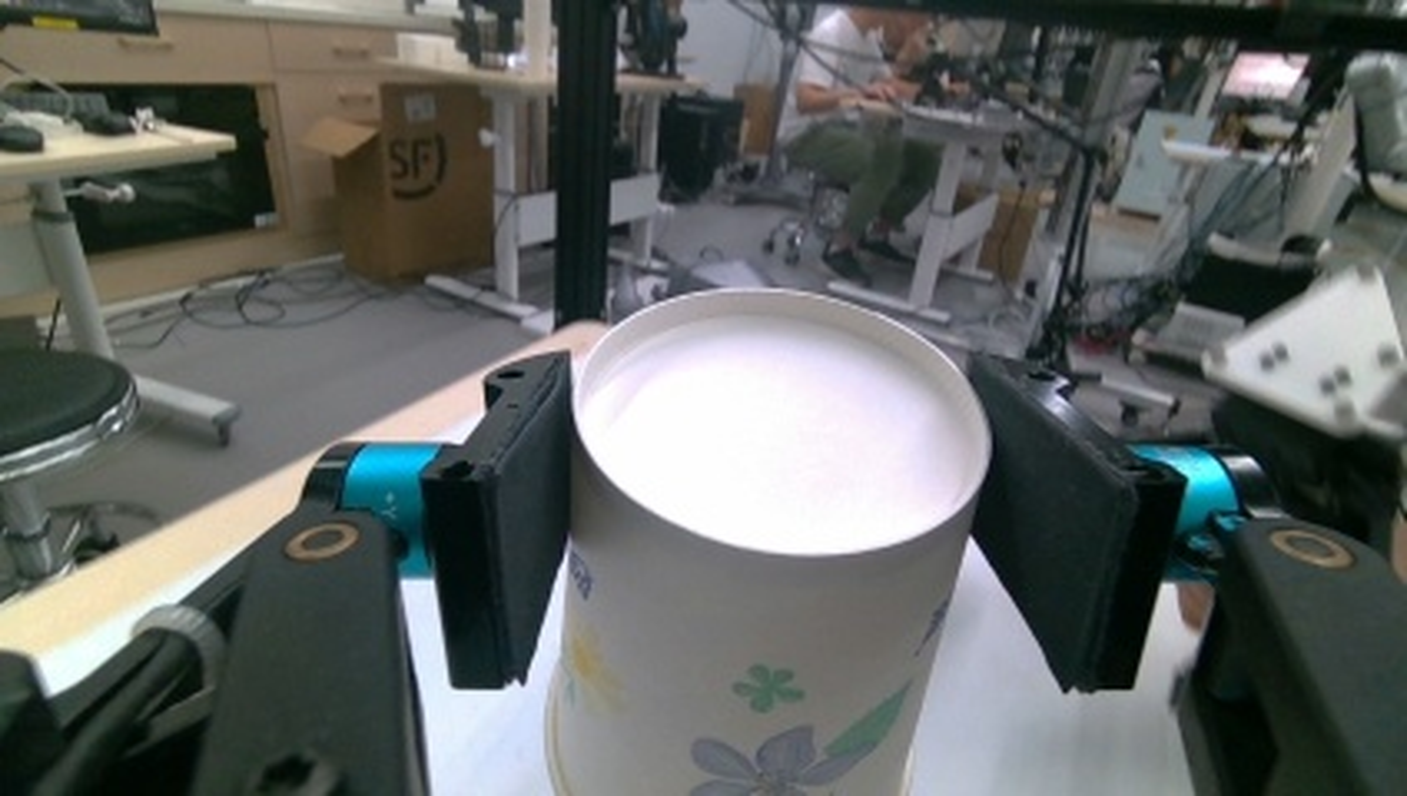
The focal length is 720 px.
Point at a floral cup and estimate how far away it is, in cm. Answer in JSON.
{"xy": [764, 548], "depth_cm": 7.2}
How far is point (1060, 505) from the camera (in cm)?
7.9
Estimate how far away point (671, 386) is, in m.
0.094
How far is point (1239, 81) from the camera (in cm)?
447.1
